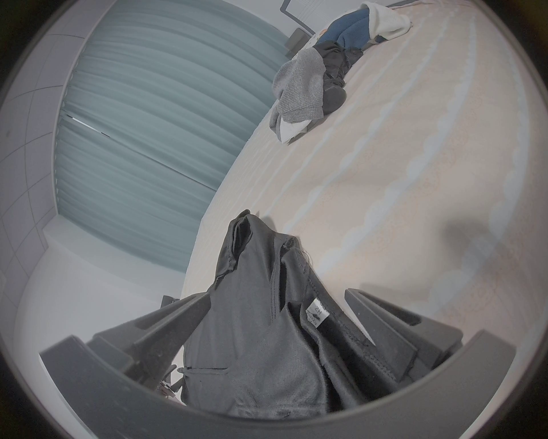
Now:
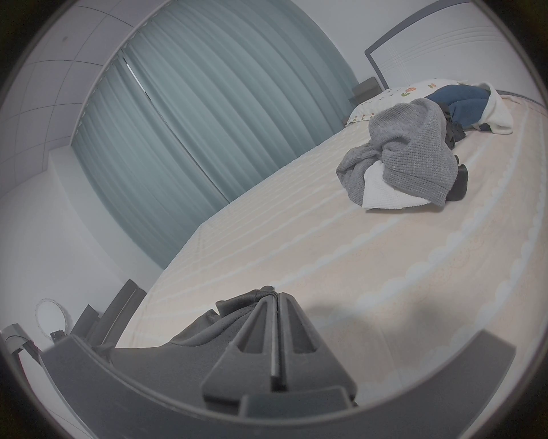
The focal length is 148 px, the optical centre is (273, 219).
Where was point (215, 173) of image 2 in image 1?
[195, 170]
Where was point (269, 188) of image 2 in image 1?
[241, 161]
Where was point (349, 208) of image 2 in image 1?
[280, 147]
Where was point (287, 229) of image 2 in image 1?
[252, 179]
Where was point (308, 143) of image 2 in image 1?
[263, 109]
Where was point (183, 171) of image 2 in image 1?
[167, 181]
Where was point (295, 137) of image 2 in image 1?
[250, 109]
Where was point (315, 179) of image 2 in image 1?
[266, 139]
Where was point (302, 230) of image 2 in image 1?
[259, 175]
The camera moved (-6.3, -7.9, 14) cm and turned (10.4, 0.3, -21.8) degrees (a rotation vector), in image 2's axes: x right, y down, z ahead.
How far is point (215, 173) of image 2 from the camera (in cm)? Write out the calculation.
In image 1: (195, 170)
Lens distortion: too large to triangulate
Estimated depth ≈ 130.7 cm
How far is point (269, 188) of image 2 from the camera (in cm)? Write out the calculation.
In image 1: (241, 161)
Lens distortion: small
Without the rotation = (241, 161) rotated by (-10.4, -0.3, 21.8) degrees = (260, 182)
Parallax in x = 260 − 269 = -9 px, too small to triangulate
Estimated depth ≈ 73.9 cm
